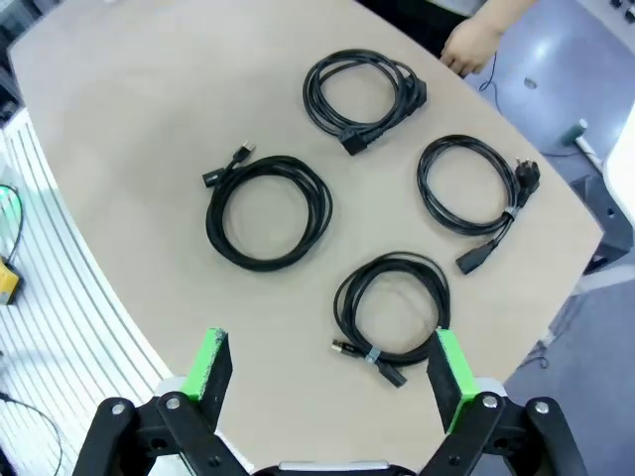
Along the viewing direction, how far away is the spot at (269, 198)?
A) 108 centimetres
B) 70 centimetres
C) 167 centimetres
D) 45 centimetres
D
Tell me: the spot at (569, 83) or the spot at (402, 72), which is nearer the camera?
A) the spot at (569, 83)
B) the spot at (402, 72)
B
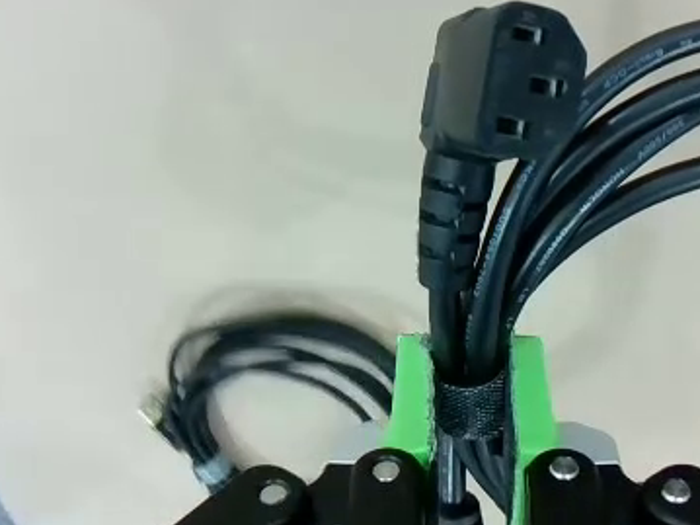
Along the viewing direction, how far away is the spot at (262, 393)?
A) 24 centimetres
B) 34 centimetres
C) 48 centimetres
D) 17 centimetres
B
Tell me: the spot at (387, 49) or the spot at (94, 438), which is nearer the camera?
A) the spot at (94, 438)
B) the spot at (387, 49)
B
